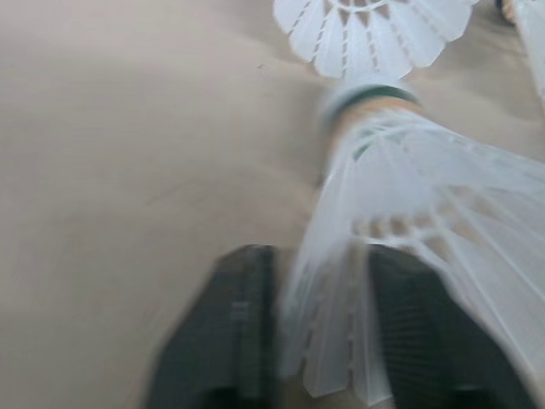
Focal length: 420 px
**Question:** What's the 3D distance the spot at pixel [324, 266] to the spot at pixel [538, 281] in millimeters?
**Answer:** 49mm

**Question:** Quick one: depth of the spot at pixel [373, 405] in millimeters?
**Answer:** 89mm

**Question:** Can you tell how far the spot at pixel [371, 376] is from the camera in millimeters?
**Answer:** 89mm

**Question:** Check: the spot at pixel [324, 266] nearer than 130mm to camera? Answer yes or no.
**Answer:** Yes

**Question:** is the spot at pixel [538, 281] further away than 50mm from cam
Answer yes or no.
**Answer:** Yes

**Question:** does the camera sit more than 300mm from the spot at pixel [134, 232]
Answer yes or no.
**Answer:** No

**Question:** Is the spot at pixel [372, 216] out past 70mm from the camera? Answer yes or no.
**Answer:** Yes

